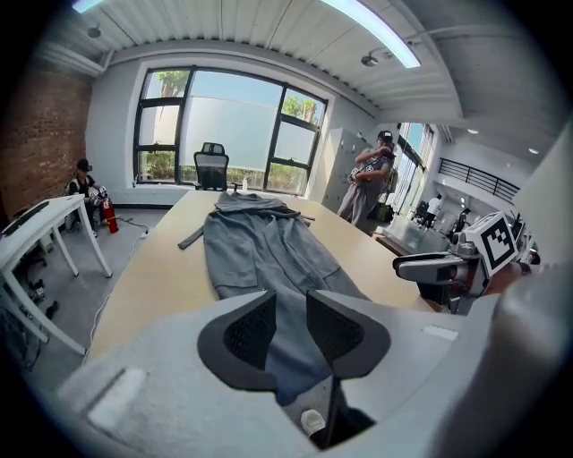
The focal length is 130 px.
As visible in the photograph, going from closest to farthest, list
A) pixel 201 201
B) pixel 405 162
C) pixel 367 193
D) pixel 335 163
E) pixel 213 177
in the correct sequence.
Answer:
pixel 201 201 → pixel 367 193 → pixel 213 177 → pixel 335 163 → pixel 405 162

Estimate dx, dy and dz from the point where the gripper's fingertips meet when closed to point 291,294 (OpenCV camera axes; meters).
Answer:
(-0.002, 0.082, 0.134)

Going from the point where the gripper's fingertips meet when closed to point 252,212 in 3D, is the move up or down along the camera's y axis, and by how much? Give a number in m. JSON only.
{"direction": "up", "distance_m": 0.110}

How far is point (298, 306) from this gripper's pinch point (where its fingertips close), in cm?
14.8

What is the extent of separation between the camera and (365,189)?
4.795 feet

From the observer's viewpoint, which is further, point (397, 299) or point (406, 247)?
point (406, 247)

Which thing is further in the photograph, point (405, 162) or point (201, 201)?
point (405, 162)

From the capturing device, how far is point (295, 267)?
0.353 meters

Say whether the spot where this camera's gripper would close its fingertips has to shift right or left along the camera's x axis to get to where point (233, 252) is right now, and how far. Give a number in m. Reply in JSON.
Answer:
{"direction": "left", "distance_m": 0.154}

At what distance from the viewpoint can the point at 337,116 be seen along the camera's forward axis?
207.5 cm

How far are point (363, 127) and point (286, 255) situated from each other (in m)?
3.341

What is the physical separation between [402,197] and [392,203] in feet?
2.453

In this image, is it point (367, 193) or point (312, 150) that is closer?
point (367, 193)

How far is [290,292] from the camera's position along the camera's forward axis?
249 mm

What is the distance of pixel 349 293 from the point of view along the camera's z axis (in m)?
0.285

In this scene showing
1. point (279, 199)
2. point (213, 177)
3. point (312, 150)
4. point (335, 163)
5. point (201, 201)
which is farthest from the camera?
point (312, 150)

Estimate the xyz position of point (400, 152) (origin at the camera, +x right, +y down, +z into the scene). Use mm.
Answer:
(3679, -2385, 3333)

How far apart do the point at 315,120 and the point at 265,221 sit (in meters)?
2.800

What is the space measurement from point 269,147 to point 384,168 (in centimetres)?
192.4

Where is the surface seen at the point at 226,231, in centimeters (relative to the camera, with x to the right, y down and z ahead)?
(-20.4, 2.0, 41.8)

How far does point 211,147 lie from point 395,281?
2287mm

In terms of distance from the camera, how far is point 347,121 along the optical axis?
7.100 feet

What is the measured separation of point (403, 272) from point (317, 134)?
2.975 meters

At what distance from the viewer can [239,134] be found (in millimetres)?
2032

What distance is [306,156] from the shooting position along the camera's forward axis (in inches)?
102.59

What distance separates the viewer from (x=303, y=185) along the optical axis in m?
2.887

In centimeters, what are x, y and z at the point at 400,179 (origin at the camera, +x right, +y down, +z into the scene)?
(410.7, -167.8, 394.9)
